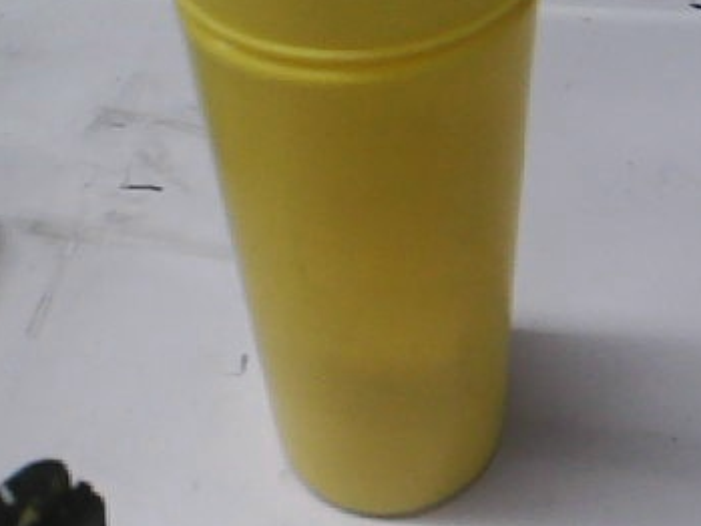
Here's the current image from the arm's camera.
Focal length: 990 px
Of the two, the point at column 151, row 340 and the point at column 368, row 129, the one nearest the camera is the point at column 368, row 129.
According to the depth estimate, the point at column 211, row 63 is 0.16 meters from the camera.
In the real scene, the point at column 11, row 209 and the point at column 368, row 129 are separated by 0.22 meters, point to point.
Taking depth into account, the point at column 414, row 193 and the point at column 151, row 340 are 0.15 meters apart.
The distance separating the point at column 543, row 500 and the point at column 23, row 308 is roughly 0.17 meters.
